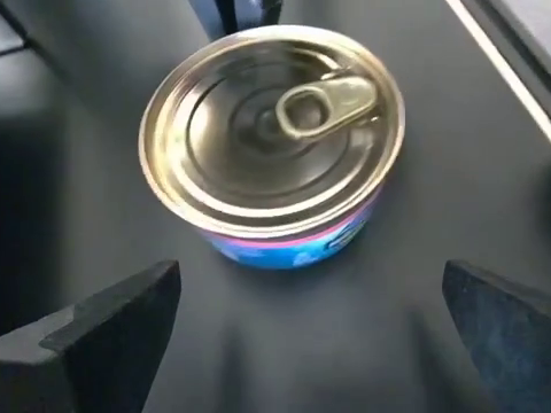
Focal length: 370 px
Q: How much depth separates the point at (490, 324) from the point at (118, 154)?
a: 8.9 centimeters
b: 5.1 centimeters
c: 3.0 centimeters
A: a
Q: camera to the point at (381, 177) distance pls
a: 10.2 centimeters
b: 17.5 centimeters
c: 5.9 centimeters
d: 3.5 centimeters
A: a
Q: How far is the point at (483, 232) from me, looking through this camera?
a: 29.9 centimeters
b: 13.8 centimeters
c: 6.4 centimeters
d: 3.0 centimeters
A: b
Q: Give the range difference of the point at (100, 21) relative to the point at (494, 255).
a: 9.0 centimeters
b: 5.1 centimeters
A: a
